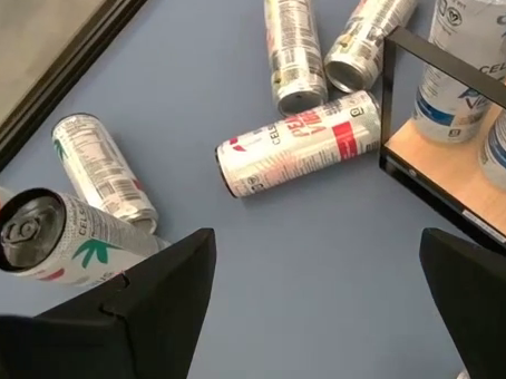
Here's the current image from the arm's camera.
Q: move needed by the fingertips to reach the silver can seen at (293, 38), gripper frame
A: It needs 3 millimeters to the left, 66 millimeters up and 301 millimeters forward.
